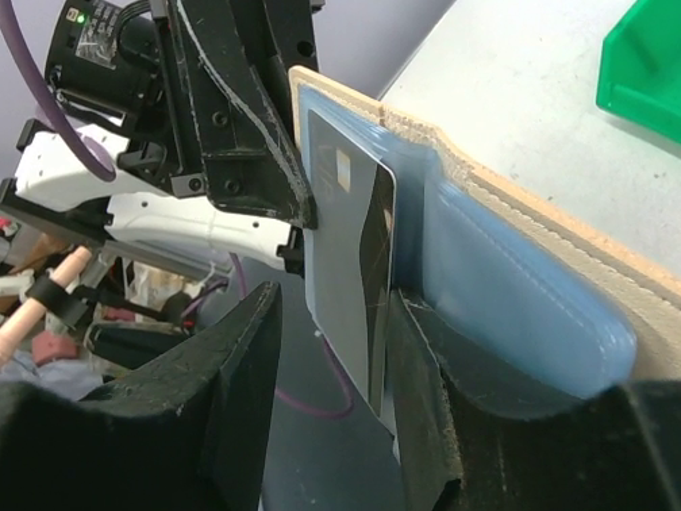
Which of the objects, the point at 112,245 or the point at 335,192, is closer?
the point at 335,192

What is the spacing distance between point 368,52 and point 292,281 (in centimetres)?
35.9

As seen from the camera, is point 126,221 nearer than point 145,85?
No

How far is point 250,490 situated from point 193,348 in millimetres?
31

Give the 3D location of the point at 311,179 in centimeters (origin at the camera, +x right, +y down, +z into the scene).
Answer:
(-1.0, -2.6, 18.0)

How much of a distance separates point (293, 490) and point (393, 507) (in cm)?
15.8

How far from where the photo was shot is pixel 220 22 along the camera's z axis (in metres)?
0.20

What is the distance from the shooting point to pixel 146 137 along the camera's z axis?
33.0cm

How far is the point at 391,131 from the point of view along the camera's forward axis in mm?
132

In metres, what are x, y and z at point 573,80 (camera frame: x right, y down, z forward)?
(0.249, -0.187, 0.554)

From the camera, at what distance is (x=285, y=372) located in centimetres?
73.9

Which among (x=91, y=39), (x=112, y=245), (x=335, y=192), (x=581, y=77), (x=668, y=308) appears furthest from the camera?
(x=112, y=245)

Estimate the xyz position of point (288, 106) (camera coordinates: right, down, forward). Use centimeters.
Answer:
(-2.0, -5.6, 19.8)

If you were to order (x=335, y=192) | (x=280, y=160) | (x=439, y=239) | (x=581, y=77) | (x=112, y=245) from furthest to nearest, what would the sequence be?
1. (x=112, y=245)
2. (x=581, y=77)
3. (x=280, y=160)
4. (x=335, y=192)
5. (x=439, y=239)

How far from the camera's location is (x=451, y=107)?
673mm

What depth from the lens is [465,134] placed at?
2.110 feet

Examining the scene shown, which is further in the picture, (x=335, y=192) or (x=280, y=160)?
(x=280, y=160)

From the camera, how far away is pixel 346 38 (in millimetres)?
749

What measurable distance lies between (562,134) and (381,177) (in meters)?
0.48

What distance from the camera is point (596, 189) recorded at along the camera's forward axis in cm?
49.9

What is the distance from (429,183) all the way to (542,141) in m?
0.49

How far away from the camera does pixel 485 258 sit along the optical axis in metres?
0.11

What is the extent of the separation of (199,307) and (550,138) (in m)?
0.65
